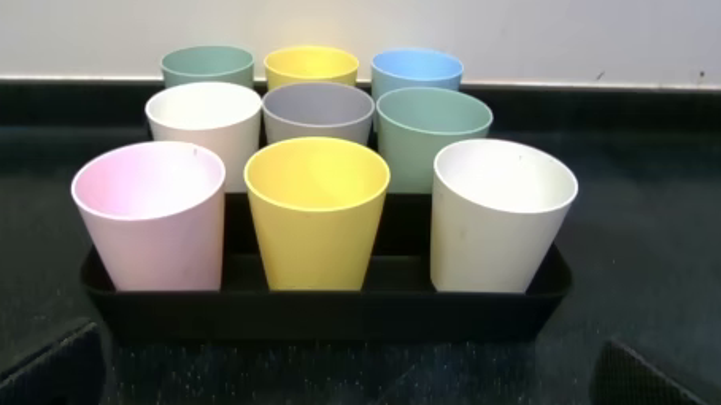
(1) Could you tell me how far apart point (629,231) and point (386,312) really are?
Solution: 23.2 cm
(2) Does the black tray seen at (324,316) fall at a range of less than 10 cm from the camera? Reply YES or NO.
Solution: NO
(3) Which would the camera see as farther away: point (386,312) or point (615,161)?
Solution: Point (615,161)
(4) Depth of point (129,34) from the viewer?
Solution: 47.8 cm
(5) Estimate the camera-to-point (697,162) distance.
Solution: 52.5 cm
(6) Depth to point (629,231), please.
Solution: 41.0 cm
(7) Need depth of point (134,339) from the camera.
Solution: 28.0 cm
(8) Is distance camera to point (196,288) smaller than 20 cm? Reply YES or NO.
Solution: NO
